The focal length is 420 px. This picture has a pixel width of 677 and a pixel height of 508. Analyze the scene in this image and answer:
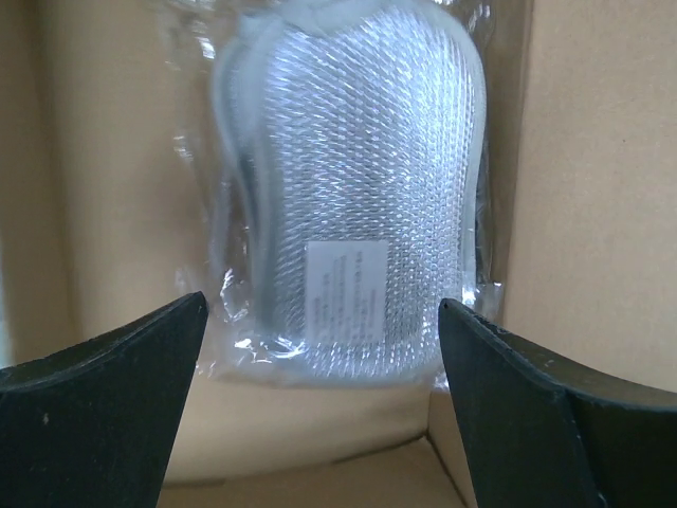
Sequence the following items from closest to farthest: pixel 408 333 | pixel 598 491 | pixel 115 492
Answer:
pixel 598 491 → pixel 115 492 → pixel 408 333

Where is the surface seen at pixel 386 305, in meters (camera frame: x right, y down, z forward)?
(0.020, 0.020, 0.167)

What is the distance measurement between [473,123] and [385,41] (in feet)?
0.15

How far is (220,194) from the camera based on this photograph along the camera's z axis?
0.624 feet

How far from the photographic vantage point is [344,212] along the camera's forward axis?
156 mm

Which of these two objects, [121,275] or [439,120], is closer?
[439,120]

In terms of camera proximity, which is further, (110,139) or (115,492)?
(110,139)

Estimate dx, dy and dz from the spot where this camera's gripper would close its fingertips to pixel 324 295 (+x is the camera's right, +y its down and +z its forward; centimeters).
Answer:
(0.1, -0.2, 1.3)

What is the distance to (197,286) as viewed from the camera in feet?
0.65

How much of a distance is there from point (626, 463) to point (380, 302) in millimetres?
113

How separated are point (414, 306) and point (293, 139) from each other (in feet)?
0.27

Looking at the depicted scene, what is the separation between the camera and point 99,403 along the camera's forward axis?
0.08 meters

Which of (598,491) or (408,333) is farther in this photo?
(408,333)

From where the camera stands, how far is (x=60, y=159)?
174 millimetres

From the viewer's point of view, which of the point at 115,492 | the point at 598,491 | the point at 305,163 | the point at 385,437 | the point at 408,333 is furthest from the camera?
the point at 385,437

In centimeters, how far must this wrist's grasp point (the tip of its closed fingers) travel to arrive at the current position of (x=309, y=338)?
2.4

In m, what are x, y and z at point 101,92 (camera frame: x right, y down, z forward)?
(-0.099, -0.069, 0.172)

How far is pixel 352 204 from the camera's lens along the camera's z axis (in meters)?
0.15

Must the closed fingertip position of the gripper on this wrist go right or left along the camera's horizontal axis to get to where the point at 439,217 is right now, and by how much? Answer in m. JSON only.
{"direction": "right", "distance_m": 0.046}

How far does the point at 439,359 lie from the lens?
0.18 metres

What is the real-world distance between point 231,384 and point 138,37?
0.17 metres

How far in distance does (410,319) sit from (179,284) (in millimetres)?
110

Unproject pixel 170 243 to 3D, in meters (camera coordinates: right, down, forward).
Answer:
(-0.077, -0.006, 0.192)

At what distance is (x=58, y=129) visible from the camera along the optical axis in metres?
0.17

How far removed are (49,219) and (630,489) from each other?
211 mm

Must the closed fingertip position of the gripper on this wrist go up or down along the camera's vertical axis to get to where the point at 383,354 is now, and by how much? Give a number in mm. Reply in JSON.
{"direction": "down", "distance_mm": 23}

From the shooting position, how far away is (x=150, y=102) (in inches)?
6.97
